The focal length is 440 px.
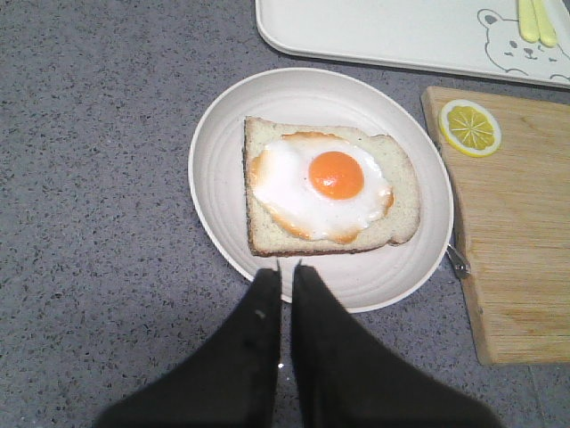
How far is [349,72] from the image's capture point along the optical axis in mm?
411

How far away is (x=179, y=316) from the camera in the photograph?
10.79 inches

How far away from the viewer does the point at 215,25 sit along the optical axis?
396 millimetres

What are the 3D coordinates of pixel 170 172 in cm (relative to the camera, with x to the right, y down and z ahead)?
(-8.4, -1.6, 31.8)

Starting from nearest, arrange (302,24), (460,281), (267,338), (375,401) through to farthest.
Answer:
(375,401)
(267,338)
(460,281)
(302,24)

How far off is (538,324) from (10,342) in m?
0.345

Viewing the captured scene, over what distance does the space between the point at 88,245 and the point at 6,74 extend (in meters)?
0.150

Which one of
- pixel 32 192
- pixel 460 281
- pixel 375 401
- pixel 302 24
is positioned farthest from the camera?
pixel 302 24

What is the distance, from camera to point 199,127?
0.308m

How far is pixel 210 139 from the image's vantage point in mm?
322

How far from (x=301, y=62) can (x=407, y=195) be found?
15.9 centimetres

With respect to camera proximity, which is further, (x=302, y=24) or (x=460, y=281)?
(x=302, y=24)

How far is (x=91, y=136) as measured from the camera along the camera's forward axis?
12.42 inches

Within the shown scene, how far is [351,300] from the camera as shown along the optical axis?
0.293 metres

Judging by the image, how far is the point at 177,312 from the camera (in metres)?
0.275

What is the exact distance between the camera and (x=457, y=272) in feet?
1.097

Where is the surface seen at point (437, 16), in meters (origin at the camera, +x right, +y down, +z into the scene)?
(0.167, -0.195, 0.485)

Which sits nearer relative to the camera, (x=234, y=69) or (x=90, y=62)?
(x=90, y=62)

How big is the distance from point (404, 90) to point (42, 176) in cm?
31.5

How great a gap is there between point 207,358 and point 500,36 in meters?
0.529

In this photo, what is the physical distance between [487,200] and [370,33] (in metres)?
0.201

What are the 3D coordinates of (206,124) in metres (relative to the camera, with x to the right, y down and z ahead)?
(-0.057, -0.050, 0.315)

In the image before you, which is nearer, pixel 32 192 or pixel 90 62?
pixel 32 192
